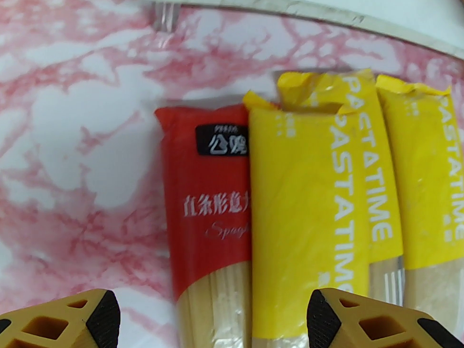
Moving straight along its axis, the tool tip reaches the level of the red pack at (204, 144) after 11.2 centimetres.
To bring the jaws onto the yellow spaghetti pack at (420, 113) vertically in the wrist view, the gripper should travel 0.8 centimetres up.
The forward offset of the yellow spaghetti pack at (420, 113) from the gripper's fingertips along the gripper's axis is 14.0 centimetres.
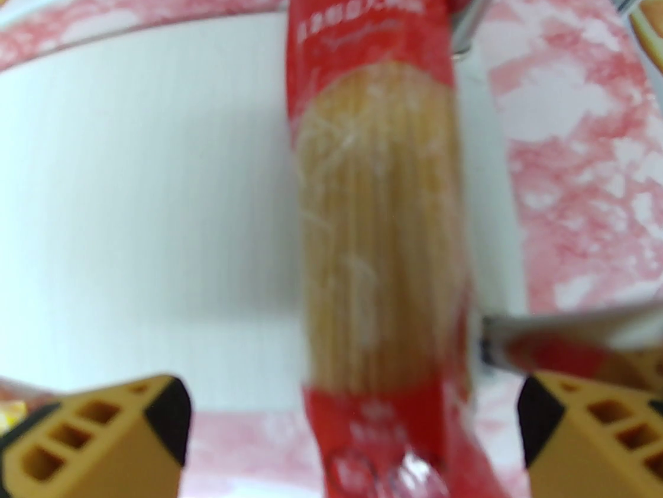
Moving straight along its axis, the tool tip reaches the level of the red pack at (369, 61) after 9.4 centimetres.
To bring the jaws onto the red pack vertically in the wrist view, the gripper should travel 7.1 centimetres up.
